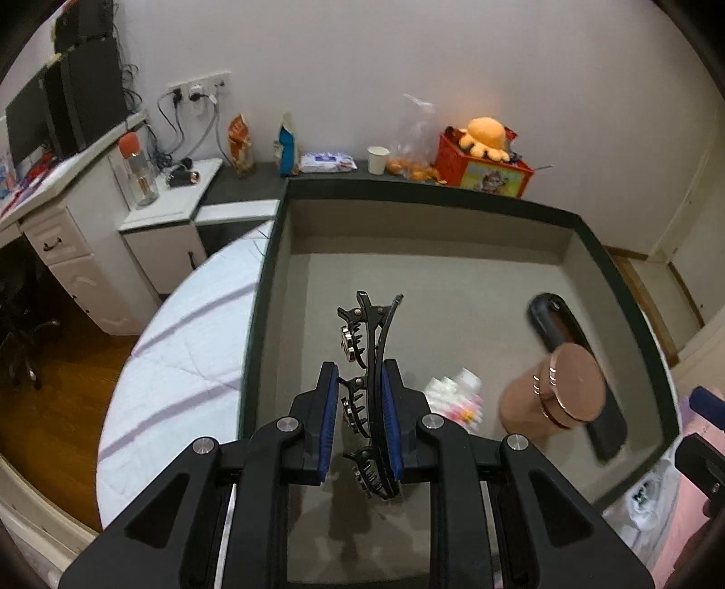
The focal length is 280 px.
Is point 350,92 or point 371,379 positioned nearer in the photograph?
point 371,379

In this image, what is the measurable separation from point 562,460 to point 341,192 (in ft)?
0.81

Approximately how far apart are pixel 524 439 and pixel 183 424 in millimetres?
167

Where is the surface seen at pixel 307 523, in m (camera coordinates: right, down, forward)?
(-0.025, 0.113, 0.106)

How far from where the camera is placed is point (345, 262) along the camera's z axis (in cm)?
21.0

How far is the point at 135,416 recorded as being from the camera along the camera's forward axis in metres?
0.12

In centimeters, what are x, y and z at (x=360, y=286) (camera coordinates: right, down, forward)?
(0.3, -0.9, 19.8)

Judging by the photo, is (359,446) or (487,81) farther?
(487,81)

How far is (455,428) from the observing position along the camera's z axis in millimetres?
74

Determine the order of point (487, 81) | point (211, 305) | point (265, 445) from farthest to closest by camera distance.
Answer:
point (487, 81) > point (211, 305) > point (265, 445)

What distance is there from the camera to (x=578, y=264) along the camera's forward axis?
0.21m

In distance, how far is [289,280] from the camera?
19.5cm

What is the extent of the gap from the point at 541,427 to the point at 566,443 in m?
0.06

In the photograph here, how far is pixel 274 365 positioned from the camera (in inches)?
5.63

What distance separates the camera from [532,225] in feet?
0.71

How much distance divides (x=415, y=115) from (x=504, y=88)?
16.63 inches

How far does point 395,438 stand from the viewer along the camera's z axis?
7.4 cm

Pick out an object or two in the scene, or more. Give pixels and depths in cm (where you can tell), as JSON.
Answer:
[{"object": "dark remote-shaped case", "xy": [558, 326], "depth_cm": 17.1}, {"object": "rose-gold jar", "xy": [558, 399], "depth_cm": 10.0}, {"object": "desk", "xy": [68, 236]}, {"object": "dark-rimmed grey box", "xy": [268, 290], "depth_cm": 13.8}]
